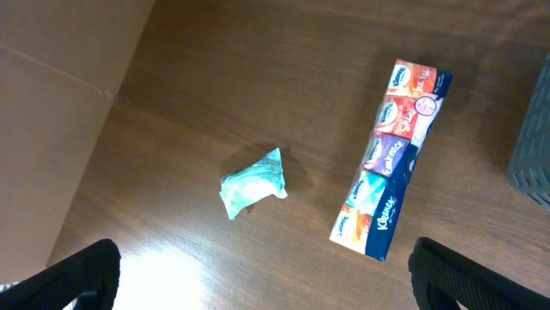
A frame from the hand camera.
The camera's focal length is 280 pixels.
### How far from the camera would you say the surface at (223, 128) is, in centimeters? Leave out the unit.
51.1

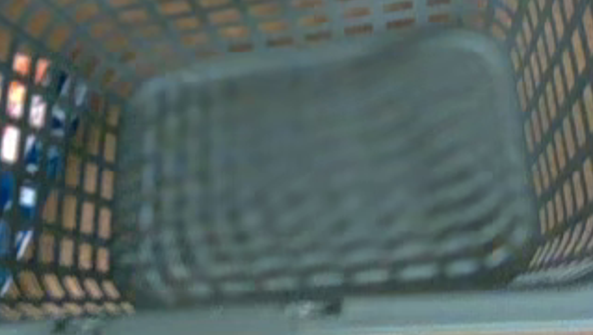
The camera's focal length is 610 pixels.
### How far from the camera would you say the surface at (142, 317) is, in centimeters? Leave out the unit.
26.4

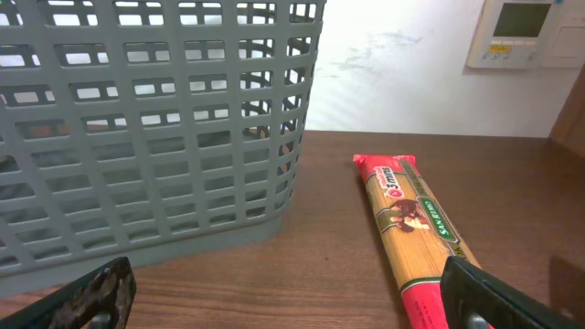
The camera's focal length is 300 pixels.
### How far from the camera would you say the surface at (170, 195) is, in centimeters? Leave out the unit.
25.6

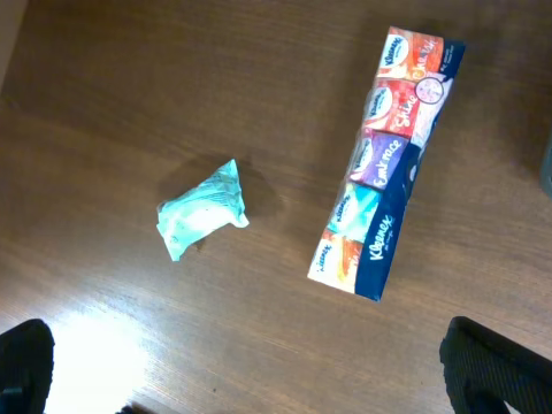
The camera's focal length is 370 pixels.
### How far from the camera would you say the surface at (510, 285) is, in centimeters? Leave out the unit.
38.7

